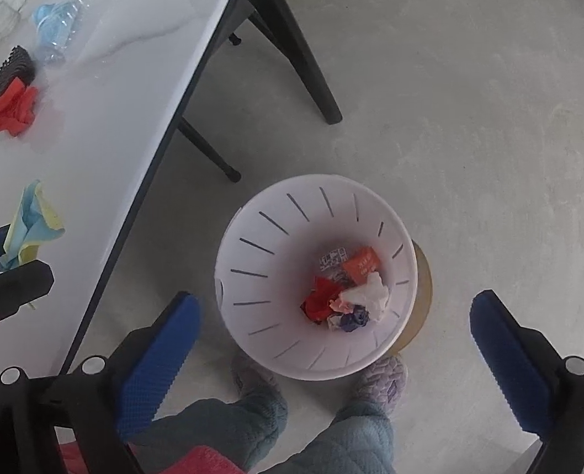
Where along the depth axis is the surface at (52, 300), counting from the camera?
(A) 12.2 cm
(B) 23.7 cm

B

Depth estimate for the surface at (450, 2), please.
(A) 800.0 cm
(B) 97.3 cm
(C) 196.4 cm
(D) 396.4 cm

B

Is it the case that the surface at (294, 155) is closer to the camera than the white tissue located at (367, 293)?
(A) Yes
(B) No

B

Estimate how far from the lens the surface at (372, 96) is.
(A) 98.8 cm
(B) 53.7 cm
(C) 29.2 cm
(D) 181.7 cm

A

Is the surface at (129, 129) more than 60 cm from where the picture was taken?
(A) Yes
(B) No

B

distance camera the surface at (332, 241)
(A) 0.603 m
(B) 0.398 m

A

